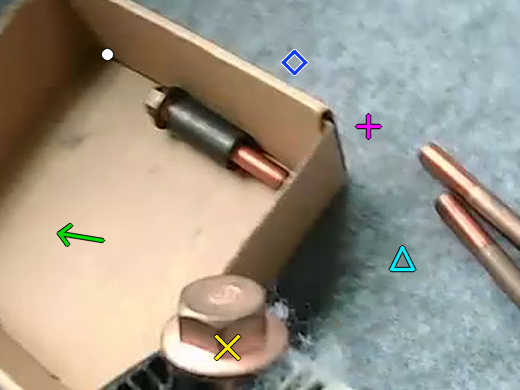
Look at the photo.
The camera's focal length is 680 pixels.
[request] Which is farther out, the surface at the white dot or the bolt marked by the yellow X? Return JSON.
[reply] {"answer": "surface at the white dot"}
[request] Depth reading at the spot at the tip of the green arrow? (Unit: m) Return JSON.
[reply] {"answer_m": 0.312}
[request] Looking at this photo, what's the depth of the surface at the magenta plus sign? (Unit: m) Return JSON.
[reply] {"answer_m": 0.299}
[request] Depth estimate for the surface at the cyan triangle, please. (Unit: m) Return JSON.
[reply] {"answer_m": 0.273}
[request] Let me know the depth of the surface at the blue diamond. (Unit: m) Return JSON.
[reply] {"answer_m": 0.319}
